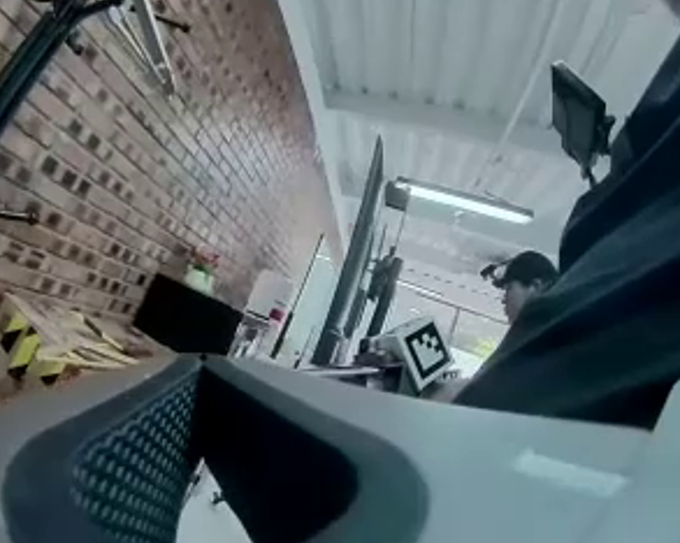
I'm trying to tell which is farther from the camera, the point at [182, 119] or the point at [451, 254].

point at [451, 254]

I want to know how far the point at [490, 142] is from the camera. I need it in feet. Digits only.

8.5

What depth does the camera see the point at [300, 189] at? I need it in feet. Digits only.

8.7

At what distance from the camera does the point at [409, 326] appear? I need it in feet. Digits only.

1.4

